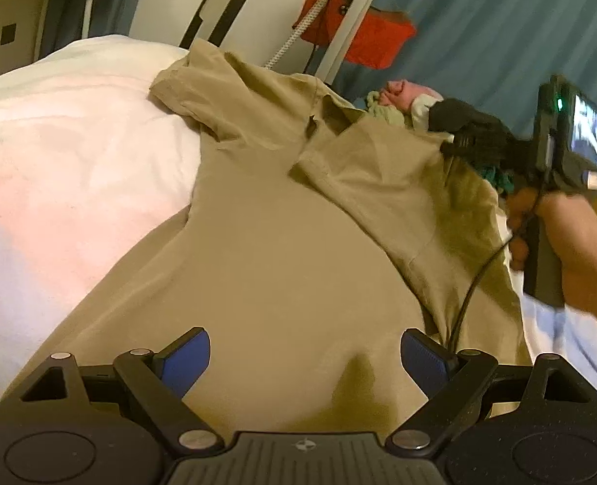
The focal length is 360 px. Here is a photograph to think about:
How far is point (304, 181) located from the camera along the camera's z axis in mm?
311

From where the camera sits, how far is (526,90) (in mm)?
1263

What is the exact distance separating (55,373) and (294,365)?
128mm

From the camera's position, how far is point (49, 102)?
0.240m

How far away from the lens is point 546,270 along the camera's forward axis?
238 millimetres

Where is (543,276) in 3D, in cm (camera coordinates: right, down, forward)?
(19.0, 2.6, 23.7)

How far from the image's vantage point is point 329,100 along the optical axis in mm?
405

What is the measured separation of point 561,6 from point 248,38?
139.2 centimetres

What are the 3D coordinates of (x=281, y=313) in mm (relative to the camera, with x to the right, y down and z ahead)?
(-10, 41, 207)

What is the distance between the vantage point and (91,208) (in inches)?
7.98

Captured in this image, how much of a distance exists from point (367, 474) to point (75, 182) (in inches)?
9.36

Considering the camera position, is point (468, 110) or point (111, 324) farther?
point (468, 110)

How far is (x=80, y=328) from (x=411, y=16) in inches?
59.03

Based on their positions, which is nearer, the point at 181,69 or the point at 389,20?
the point at 181,69

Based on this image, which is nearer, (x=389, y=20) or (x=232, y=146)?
(x=232, y=146)

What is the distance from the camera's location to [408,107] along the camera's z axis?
1.170 metres

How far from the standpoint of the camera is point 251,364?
6.92 inches

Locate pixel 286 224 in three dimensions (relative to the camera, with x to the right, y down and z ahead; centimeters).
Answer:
(-0.9, -1.3, 26.4)

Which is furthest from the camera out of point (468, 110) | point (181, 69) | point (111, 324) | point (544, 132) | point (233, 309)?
point (468, 110)

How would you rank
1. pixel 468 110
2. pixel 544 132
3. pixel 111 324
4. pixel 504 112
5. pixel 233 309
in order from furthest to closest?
pixel 504 112 → pixel 468 110 → pixel 544 132 → pixel 233 309 → pixel 111 324

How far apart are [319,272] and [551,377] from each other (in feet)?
0.584

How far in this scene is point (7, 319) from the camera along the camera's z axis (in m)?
0.130

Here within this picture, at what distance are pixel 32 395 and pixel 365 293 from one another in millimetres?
211
